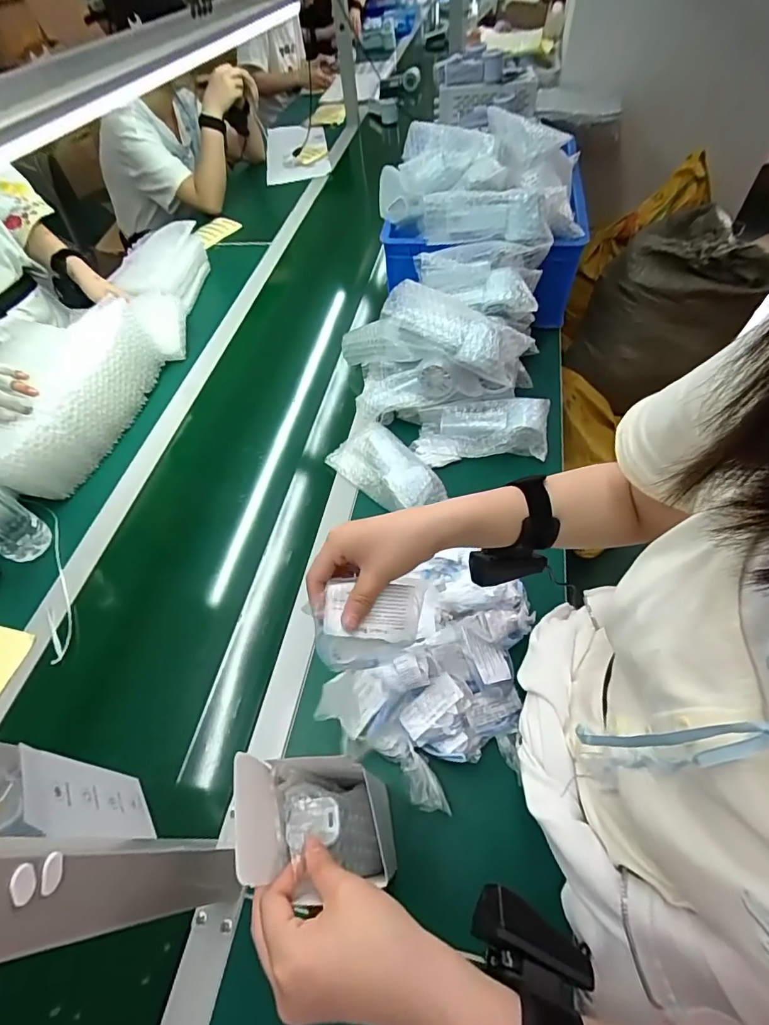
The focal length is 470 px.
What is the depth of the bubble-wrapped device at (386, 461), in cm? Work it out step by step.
Edge pixels: (353, 432), (430, 504)
Actual size ~ 15.5 cm
Size in pixels = sqrt((430 - 353)**2 + (504 - 432)**2) = 105 px
Distance = focal length * actual size / size in pixels = 470 * 15.5 / 105 = 69.4 cm
